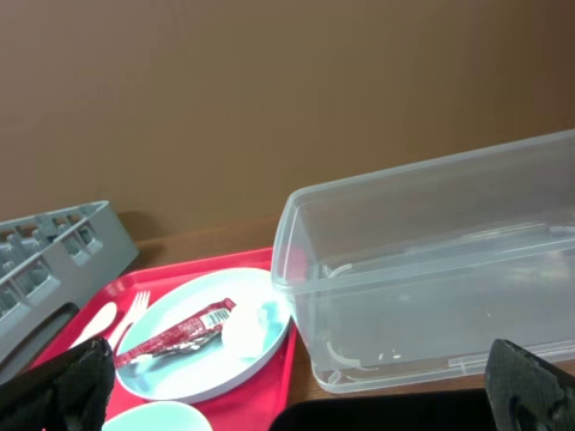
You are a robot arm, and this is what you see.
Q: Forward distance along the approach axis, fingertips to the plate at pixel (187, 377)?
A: 18.6 cm
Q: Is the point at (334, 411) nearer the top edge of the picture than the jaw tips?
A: no
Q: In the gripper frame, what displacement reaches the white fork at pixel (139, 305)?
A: left: 20.0 cm, down: 23.1 cm and forward: 31.6 cm
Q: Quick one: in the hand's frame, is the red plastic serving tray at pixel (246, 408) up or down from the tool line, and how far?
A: down: 19.9 cm
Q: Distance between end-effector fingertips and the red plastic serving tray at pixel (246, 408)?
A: 25.0 cm
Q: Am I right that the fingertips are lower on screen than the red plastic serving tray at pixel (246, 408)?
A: no
